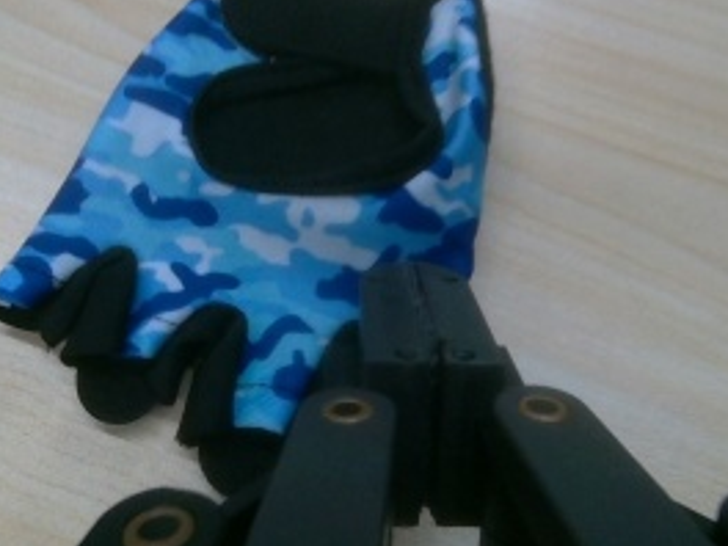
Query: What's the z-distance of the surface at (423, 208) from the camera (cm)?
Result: Looks like 12.9 cm.
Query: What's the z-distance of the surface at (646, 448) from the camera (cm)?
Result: Looks like 12.7 cm.
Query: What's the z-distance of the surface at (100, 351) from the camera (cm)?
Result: Looks like 11.0 cm.
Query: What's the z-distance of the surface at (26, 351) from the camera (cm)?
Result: Looks like 12.2 cm.
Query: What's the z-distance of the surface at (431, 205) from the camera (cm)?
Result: Looks like 12.9 cm.
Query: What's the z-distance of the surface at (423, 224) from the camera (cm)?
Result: Looks like 13.0 cm.
